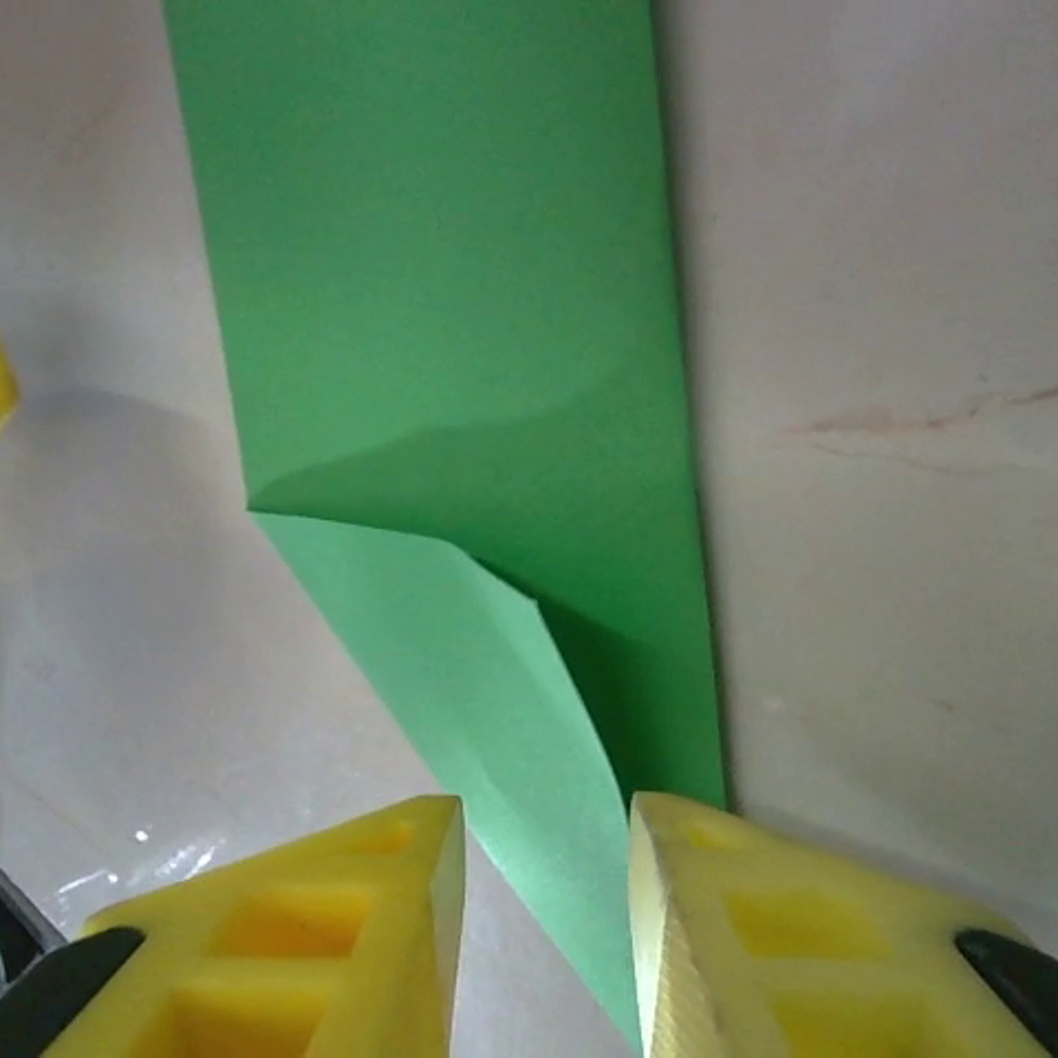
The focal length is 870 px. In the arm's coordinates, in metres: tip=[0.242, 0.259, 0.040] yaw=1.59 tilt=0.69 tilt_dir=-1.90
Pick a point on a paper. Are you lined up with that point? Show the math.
Paper: pixel (435, 186)
Going straight down, the gripper lands at: (671, 746)
Offset right in the picture ≈ -0.040 m
Offset up in the picture ≈ 0.072 m
Picture right, in the arm's axes = (cos(yaw), sin(yaw)) = (cos(1.59), sin(1.59)) = (-0.019, 1.000)
Picture up, in the arm's axes = (-sin(yaw), cos(yaw)) = (-1.000, -0.019)
Move = offset right * picture right + offset up * picture up = -0.040 * (-0.019, 1.000) + 0.072 * (-1.000, -0.019) = (-0.071, -0.041) m
New position = tip + move = (0.242, 0.259) + (-0.071, -0.041) = (0.171, 0.218) m
Length of the move = sqrt((-0.071)^2 + (-0.041)^2) = 0.082 m
Lined up (within 0.02 m)? 0.082 >= 0.02, so no
